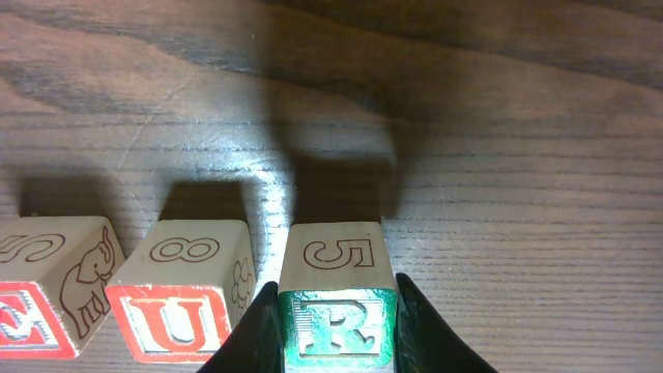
Input: What is the distance between the camera and the spot at column 491, row 324? Report lengths in centimetres.
Output: About 13.1 cm.
Input: Can you measure the spot at column 213, row 69 to the spot at column 491, row 324? Report lengths in centimetres.
Output: About 13.4 cm.
Input: Estimate how far from the lens the spot at column 20, row 144 is. Report lengths in centimetres.
Output: About 9.7 cm.
Input: Where along the depth axis is the spot at column 368, row 224, counting from the camera? Report lengths in centimetres.
Output: About 10.8 cm.
Input: Quick sanity check: the spot at column 143, row 32 more than 19 cm out from the camera?
Output: Nope.
Input: Please report the distance between the lens and the spot at column 540, row 68. Report lengths in centimetres.
Output: About 8.8 cm.
